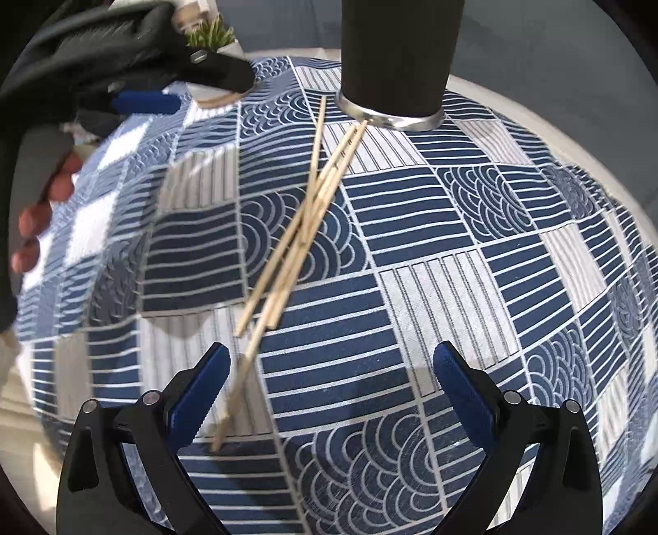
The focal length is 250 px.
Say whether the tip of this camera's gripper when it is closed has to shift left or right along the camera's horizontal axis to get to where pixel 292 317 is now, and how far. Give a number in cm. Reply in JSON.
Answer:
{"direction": "left", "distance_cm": 1.9}

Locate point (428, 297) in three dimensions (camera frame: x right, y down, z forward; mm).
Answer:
(55, 13, 131)

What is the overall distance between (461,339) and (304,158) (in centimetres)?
16.2

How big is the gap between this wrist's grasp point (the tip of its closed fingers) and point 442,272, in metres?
0.075

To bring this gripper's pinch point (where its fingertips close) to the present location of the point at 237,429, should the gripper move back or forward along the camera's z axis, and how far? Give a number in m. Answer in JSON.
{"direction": "back", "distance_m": 0.026}

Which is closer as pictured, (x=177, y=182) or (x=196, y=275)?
(x=196, y=275)

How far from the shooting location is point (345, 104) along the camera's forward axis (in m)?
0.204

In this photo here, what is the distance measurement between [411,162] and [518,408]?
0.176 meters

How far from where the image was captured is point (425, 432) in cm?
10.1

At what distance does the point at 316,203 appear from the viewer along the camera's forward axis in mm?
156

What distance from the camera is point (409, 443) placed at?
0.099 meters

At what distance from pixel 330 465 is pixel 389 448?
29 mm

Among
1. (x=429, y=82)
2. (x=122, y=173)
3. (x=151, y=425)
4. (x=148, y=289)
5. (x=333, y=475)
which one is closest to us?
(x=151, y=425)

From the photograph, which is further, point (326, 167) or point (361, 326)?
point (326, 167)

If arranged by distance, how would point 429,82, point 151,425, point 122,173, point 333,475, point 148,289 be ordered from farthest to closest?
1. point 122,173
2. point 429,82
3. point 148,289
4. point 333,475
5. point 151,425

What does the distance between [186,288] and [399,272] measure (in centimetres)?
12.5

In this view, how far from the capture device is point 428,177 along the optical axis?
169 mm

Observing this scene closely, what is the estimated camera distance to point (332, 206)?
6.21 inches

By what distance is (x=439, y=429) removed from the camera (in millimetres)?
100

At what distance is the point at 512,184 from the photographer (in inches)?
6.64

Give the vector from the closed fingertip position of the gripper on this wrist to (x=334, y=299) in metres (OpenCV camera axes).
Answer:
(0.002, -0.023, 0.003)

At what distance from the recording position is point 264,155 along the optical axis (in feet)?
0.595

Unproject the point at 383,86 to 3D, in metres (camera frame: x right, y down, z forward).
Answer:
(0.046, -0.157, 0.167)

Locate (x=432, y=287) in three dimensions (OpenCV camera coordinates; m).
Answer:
(0.058, 0.007, 0.133)

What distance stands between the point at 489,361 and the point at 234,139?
0.836 ft

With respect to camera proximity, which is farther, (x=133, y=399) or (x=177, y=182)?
(x=177, y=182)

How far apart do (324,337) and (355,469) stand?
0.229 ft
